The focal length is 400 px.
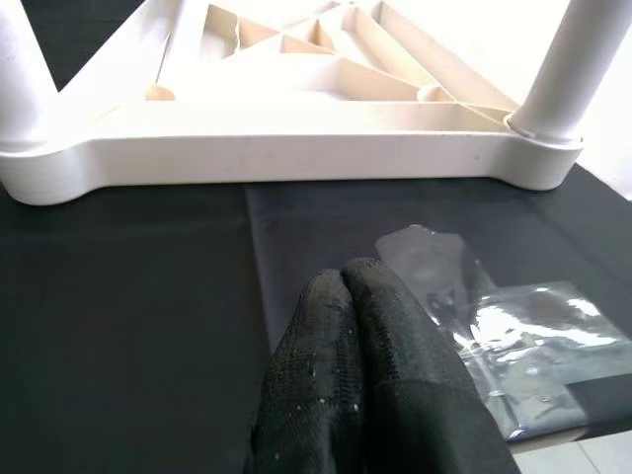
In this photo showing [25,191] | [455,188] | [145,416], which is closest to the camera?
[145,416]

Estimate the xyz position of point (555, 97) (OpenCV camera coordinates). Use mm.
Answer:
(164, -96, 278)

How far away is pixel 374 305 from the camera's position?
73 millimetres

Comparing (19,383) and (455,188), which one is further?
(455,188)

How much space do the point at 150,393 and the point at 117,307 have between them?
0.189 ft

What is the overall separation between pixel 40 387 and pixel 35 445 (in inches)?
1.03

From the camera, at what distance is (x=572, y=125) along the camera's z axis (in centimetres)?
29.1

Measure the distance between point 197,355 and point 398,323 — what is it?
15.5 cm

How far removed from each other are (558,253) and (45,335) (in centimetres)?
30.6

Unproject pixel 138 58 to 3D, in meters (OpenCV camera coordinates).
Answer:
(-0.180, -0.176, 0.399)

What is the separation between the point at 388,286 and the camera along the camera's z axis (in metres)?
0.08

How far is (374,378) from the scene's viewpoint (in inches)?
2.46

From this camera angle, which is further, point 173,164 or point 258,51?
point 258,51

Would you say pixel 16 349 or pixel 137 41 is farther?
pixel 137 41

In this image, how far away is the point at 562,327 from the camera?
0.22 meters

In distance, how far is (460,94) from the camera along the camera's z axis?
0.40 meters

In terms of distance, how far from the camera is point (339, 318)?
7.2 cm

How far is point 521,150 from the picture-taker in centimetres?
30.6

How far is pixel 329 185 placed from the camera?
0.31 m

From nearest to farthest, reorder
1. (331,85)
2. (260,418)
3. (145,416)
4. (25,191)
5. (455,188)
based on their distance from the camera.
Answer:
(260,418) → (145,416) → (25,191) → (455,188) → (331,85)

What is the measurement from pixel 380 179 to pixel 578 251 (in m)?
0.15

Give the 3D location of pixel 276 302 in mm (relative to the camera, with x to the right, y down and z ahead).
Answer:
(-23, 37, 224)
